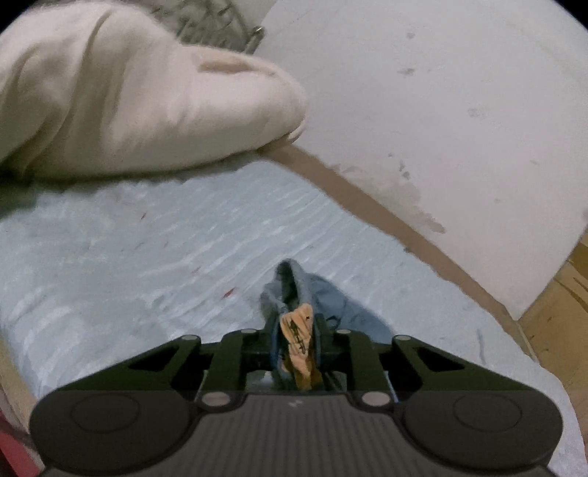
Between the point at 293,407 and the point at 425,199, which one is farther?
the point at 425,199

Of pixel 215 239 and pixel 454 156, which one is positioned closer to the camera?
pixel 215 239

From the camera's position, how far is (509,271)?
1149 mm

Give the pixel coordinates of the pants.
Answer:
[323,293]

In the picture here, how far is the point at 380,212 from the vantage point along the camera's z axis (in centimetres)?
108.8

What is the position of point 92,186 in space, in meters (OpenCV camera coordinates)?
(-0.198, -0.067, 0.203)

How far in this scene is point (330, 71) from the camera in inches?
47.94

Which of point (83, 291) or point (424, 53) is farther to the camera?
point (424, 53)

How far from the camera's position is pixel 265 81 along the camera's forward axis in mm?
556

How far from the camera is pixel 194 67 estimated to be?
0.279m

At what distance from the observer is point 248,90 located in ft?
1.272

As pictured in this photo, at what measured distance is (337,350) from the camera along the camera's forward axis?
102 millimetres

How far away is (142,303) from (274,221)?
0.233 meters

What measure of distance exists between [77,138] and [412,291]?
488 millimetres

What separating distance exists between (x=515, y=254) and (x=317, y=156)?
120.5 cm

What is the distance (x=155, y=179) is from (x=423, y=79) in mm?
1371

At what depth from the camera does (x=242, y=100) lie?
35.6 centimetres

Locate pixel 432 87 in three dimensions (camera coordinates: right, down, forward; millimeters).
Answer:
(672, -841, 1058)
